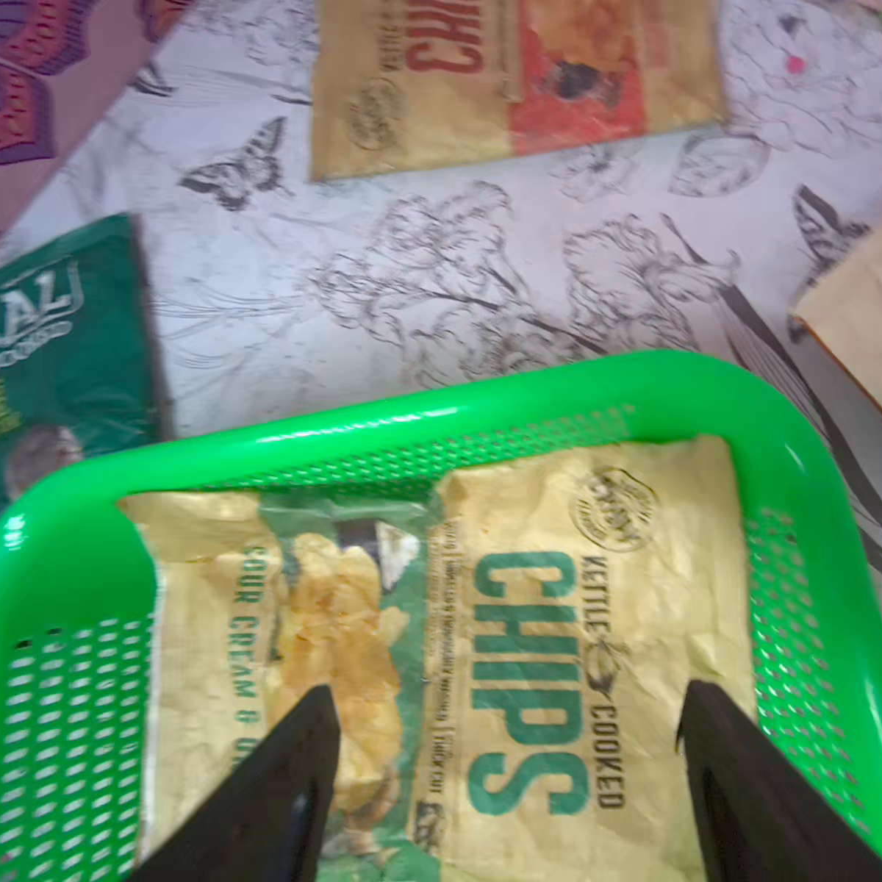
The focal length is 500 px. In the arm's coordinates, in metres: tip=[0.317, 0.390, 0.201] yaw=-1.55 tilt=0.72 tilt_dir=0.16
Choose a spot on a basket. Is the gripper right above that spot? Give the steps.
Basket: pixel (38, 739)
Spot straight below the gripper: (554, 623)
Error right in the image ≈ -0.237 m
Error up in the image ≈ -0.049 m
Image right, in the arm's axes = (cos(yaw), sin(yaw)) = (cos(-1.55), sin(-1.55)) = (0.021, -1.000)
Image up, in the arm's axes = (-sin(yaw), cos(yaw)) = (1.000, 0.021)
Move = error right × image right + error up × image up = -0.237 × (0.021, -1.000) + (-0.049) × (1.000, 0.021) = (-0.054, 0.236) m
Target = tip + move = (0.317, 0.390) + (-0.054, 0.236) = (0.263, 0.626) m
Length of the move = √((-0.054)² + 0.236²) = 0.242 m
Lined up (within 0.02 m)? 0.242 ≥ 0.02, so no
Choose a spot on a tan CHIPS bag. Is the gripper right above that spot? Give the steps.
Tan CHIPS bag: pixel (445, 81)
Spot straight below the gripper: (554, 623)
Error right in the image ≈ -0.070 m
Error up in the image ≈ 0.323 m
Image right, in the arm's axes = (cos(yaw), sin(yaw)) = (cos(-1.55), sin(-1.55)) = (0.021, -1.000)
Image up, in the arm's axes = (-sin(yaw), cos(yaw)) = (1.000, 0.021)
Move = error right × image right + error up × image up = -0.070 × (0.021, -1.000) + 0.323 × (1.000, 0.021) = (0.322, 0.077) m
Target = tip + move = (0.317, 0.390) + (0.322, 0.077) = (0.639, 0.467) m
Length of the move = √(0.322² + 0.077²) = 0.331 m
Lined up (within 0.02 m)? 0.331 ≥ 0.02, so no
